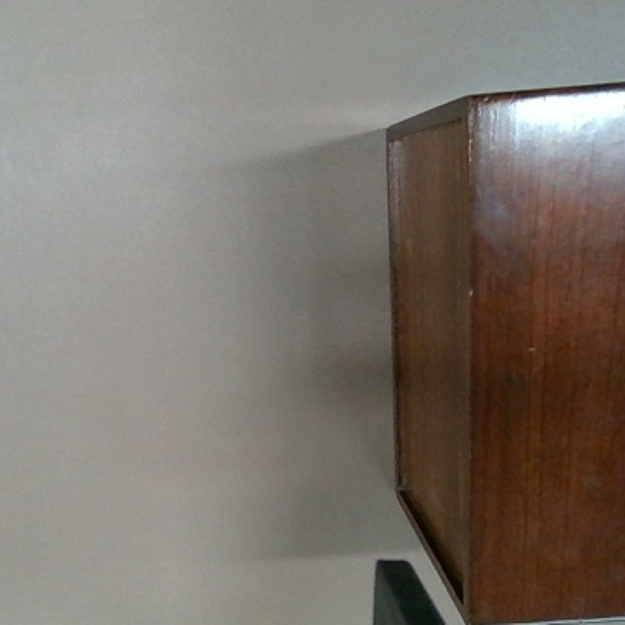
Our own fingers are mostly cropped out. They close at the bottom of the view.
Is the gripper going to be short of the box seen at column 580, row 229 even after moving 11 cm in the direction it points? yes
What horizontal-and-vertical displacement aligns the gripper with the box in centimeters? 22.3 cm to the right, 10.8 cm up
